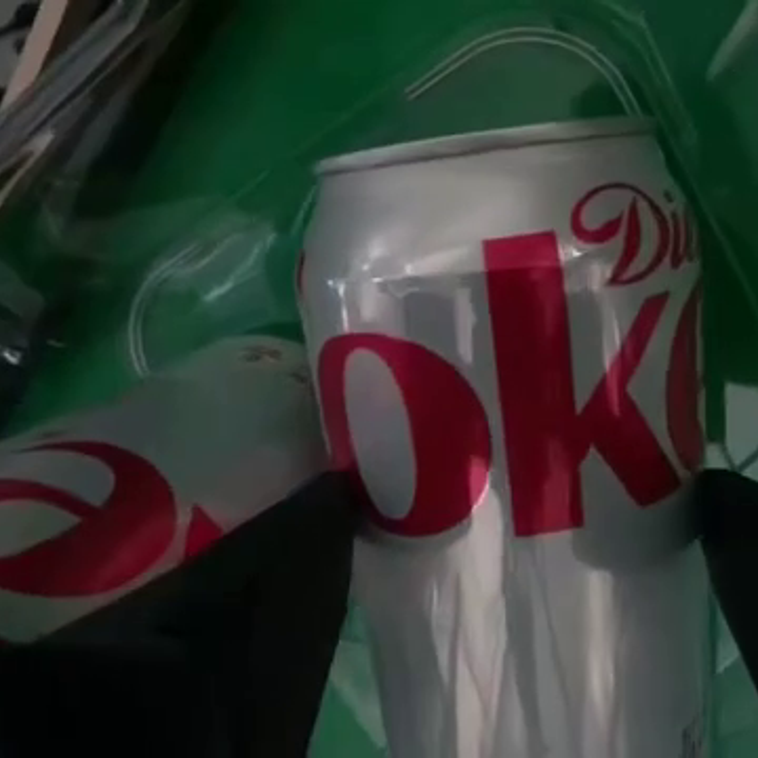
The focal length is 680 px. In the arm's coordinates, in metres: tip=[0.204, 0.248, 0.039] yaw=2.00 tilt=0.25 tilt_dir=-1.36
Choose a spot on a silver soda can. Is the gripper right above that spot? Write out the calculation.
Silver soda can: at (506, 380)
Spot straight below the gripper: (522, 504)
Error right in the image ~ 0.000 m
Error up in the image ~ 0.024 m
Image right, in the arm's axes = (cos(yaw), sin(yaw)) = (cos(2.00), sin(2.00)) = (-0.416, 0.909)
Image up, in the arm's axes = (-sin(yaw), cos(yaw)) = (-0.909, -0.416)
Move = error right * image right + error up * image up = 0.000 * (-0.416, 0.909) + 0.024 * (-0.909, -0.416) = (-0.022, -0.010) m
Goal = tip + move = (0.204, 0.248) + (-0.022, -0.010) = (0.182, 0.238) m
Distance to move = sqrt((-0.022)**2 + (-0.010)**2) = 0.024 m
Lined up (within 0.02 m)? 0.024 >= 0.02, so no
